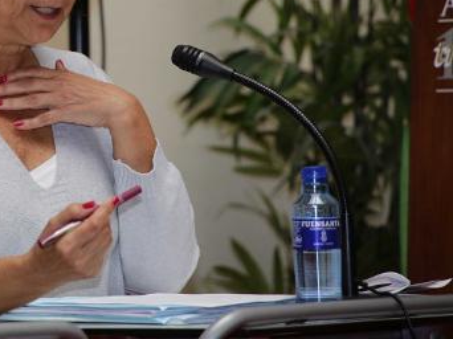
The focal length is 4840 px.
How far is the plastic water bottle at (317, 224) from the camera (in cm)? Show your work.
Opposite edges: (313, 165), (320, 301)
True size ≈ 18.0 cm
Size in the image = sqrt((320 - 313)^2 + (301 - 165)^2) = 136 px
Distance = focal length * true size / size in the image = 4840 * 18.0 / 136 = 640.6 cm
